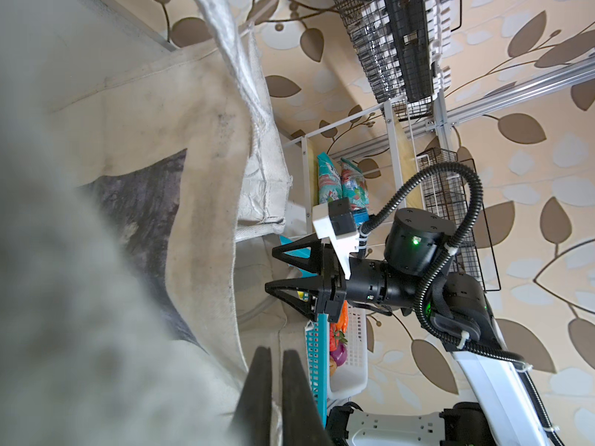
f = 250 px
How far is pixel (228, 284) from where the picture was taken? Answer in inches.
6.4in.

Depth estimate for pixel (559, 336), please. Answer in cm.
64.5cm.

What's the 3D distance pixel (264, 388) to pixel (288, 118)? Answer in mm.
774mm.

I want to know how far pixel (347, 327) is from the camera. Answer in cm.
81.8cm.

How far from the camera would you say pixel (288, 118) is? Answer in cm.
76.4cm.

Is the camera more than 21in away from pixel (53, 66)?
No.

